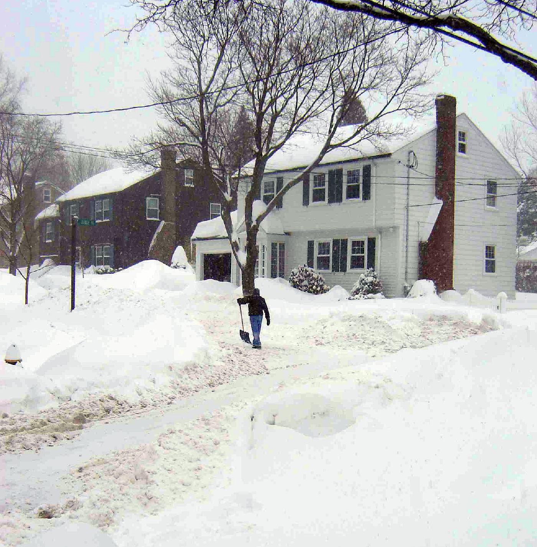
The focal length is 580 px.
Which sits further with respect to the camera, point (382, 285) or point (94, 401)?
point (382, 285)

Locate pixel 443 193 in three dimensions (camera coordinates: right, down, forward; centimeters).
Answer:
(784, -360, 2603)

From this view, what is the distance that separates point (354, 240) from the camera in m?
26.3

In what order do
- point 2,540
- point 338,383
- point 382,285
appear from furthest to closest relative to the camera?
point 382,285 > point 338,383 > point 2,540

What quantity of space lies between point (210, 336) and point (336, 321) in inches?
165

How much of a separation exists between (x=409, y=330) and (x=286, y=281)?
1174 cm

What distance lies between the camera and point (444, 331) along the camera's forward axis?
16391 mm

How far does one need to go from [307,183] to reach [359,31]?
728 cm

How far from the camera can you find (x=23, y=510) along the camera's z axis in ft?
15.6

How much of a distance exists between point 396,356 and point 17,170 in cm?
2723

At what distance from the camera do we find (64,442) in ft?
22.0

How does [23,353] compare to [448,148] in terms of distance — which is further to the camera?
[448,148]

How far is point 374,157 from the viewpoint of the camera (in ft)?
80.0

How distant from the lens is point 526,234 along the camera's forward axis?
58562 mm

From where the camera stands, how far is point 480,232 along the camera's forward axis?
90.3 feet

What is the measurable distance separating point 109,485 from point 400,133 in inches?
846

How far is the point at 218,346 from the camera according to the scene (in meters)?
13.1

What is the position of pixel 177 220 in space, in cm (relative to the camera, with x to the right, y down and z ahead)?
(-677, -392, 4325)

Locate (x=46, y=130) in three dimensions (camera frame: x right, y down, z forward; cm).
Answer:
(-1237, -801, 3238)

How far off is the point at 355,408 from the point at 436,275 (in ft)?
64.8

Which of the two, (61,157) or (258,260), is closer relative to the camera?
(258,260)

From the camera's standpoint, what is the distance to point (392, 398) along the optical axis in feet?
22.2

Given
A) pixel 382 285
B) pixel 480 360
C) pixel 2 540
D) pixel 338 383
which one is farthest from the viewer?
pixel 382 285
